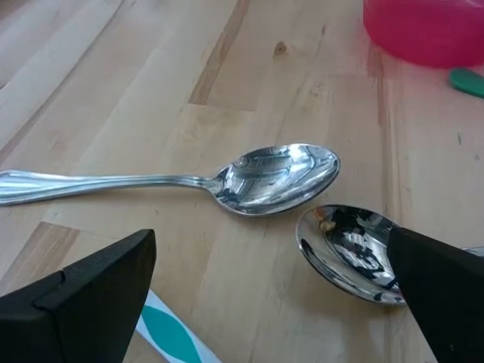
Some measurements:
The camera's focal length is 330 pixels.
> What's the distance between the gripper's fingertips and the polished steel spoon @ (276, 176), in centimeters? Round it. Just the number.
5
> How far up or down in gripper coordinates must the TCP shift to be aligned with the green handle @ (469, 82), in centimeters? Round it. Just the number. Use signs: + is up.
5
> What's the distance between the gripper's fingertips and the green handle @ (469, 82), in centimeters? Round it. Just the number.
19
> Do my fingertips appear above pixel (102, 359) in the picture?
yes
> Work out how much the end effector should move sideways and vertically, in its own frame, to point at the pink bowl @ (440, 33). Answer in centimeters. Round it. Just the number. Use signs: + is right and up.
[11, 7]
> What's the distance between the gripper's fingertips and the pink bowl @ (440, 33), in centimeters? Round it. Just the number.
18
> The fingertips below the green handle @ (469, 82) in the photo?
yes
